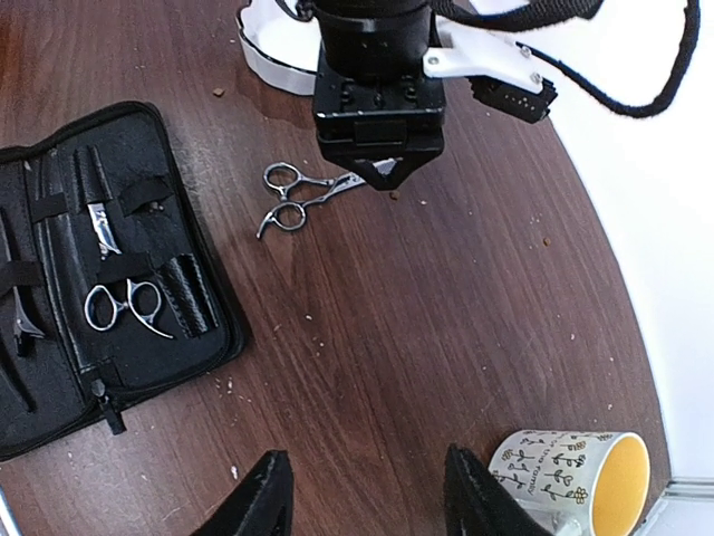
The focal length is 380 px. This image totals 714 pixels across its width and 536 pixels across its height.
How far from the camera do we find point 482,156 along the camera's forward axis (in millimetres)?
394

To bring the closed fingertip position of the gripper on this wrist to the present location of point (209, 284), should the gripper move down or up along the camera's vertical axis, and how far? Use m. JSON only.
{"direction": "up", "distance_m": 0.043}

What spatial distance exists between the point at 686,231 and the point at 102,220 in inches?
24.26

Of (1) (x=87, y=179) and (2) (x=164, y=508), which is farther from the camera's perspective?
(1) (x=87, y=179)

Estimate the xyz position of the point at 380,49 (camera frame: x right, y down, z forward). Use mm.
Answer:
(8, -99, 155)

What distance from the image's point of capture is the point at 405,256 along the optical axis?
319mm

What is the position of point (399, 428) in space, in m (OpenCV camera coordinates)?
(0.029, 0.125, 0.274)

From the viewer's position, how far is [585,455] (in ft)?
0.69

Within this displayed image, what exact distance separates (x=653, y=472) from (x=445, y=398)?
16.22 inches

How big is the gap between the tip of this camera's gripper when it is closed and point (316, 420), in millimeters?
175

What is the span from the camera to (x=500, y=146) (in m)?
0.41

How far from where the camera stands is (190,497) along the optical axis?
0.21m

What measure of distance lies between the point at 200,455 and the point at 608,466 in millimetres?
304

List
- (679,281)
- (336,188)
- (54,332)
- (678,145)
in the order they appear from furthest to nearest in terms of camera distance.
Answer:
(679,281) → (678,145) → (336,188) → (54,332)

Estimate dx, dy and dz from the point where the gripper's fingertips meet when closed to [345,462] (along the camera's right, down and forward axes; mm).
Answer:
(-14, 89, 160)

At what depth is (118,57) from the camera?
0.888 feet

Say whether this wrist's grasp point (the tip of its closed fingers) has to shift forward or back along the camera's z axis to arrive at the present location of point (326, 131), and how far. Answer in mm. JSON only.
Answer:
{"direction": "forward", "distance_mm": 89}

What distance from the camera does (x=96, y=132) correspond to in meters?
0.24

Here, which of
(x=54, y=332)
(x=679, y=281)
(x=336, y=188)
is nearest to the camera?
(x=54, y=332)

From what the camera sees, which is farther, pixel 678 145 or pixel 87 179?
pixel 678 145

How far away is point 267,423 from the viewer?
0.791ft

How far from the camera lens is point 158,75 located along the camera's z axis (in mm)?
281

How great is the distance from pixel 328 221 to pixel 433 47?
0.528ft

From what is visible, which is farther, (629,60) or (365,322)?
(629,60)

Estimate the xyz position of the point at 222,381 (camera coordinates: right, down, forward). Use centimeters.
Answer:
(-9.6, 7.9, 23.9)

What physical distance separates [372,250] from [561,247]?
0.25 metres

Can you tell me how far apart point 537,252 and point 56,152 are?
0.47 metres
